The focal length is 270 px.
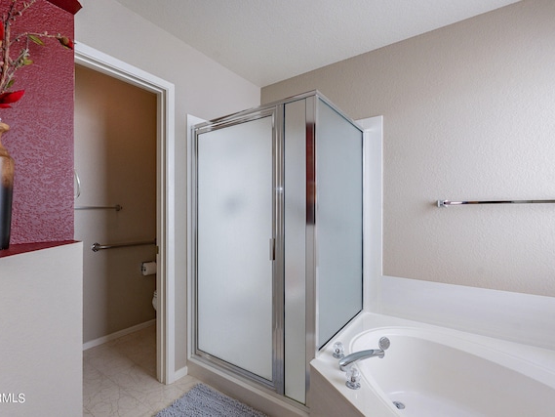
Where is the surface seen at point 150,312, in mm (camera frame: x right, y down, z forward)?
(-1330, 1089, 2790)

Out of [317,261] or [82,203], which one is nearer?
[317,261]

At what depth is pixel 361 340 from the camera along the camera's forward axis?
169 cm

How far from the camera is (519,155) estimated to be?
1.64 metres

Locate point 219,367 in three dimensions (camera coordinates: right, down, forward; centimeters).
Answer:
(-39, 108, 183)

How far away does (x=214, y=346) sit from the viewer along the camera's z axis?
1.88 metres

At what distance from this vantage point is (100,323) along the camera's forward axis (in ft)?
7.84

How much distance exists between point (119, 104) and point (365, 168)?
2338mm

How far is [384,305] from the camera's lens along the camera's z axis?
2035 millimetres

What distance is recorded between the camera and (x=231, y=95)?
7.90 feet

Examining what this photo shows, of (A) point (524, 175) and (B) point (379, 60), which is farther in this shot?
(B) point (379, 60)

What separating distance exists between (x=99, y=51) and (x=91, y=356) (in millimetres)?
2242

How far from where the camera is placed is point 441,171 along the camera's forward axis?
1851 mm

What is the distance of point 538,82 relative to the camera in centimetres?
159

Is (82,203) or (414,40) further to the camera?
(82,203)

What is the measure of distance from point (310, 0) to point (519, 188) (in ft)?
5.37

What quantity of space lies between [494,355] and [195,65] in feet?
8.76

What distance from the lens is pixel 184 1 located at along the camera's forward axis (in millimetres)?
1589

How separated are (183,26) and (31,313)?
184cm

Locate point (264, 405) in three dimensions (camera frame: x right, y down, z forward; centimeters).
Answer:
(-8, 115, 158)

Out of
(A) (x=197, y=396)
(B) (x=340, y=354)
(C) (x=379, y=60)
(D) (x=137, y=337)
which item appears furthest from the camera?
(D) (x=137, y=337)

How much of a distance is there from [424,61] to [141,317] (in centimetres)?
330

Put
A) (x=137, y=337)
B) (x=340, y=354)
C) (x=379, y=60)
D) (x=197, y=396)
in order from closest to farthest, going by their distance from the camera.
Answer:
(x=340, y=354) → (x=197, y=396) → (x=379, y=60) → (x=137, y=337)
